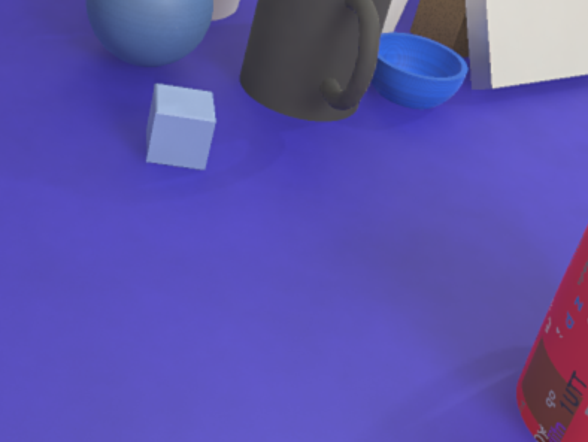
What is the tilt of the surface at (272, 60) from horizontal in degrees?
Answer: 90
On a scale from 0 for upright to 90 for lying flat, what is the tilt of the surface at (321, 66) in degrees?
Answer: 0
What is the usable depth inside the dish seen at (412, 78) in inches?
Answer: 0.9
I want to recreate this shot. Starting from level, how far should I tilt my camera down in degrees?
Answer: 33
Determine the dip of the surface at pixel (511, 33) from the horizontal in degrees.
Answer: 58
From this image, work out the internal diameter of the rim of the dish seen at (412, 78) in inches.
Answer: 2.0
